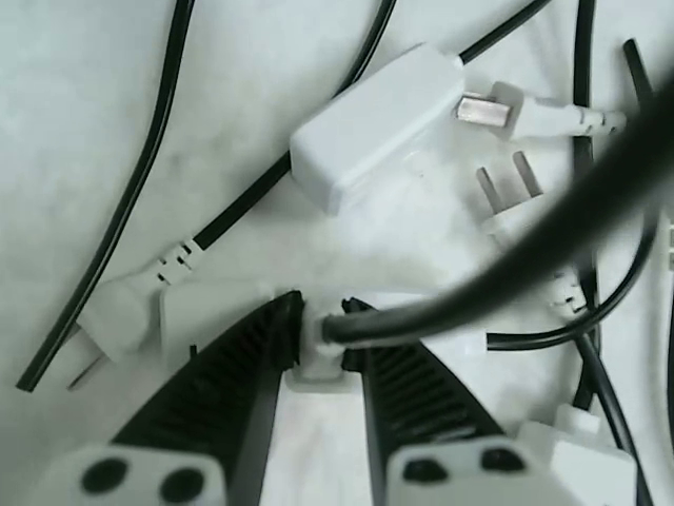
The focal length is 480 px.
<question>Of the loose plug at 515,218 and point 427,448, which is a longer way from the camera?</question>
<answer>loose plug at 515,218</answer>
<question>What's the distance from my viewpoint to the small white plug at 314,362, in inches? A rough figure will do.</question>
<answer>5</answer>
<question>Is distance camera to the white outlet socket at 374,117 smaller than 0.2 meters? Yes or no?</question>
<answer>yes</answer>
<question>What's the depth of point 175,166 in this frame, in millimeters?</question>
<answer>150</answer>
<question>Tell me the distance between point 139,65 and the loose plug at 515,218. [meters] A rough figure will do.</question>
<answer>0.13</answer>
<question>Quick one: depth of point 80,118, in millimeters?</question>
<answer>151</answer>
